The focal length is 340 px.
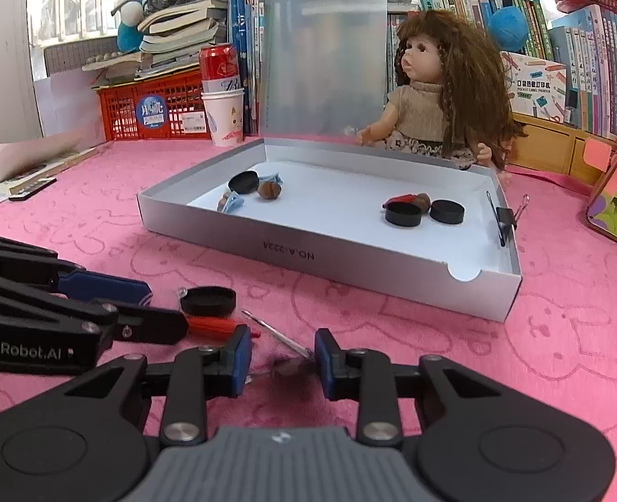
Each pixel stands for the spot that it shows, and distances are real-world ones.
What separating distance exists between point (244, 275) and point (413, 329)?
0.12 metres

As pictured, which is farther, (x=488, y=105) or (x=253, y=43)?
(x=253, y=43)

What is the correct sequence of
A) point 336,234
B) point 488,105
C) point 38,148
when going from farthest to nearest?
point 38,148 → point 488,105 → point 336,234

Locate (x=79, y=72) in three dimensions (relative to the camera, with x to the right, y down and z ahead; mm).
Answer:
(-551, -443, 608)

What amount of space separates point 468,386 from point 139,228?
0.31m

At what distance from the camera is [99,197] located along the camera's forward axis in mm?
377

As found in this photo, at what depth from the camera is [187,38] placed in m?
0.54

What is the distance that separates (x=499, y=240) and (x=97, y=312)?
285mm

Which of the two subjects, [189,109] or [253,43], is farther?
[189,109]

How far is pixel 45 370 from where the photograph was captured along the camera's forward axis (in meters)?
0.08

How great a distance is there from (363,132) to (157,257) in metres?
0.32

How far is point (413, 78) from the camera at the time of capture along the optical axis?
1.327 ft

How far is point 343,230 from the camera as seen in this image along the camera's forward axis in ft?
0.94

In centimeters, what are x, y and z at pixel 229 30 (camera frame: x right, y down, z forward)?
(-14.0, -41.6, 53.3)

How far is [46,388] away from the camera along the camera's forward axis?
0.459 feet

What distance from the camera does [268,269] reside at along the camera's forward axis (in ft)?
0.78

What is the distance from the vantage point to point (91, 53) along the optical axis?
62.7 centimetres

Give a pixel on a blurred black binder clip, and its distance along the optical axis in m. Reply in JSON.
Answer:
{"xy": [289, 366], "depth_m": 0.167}
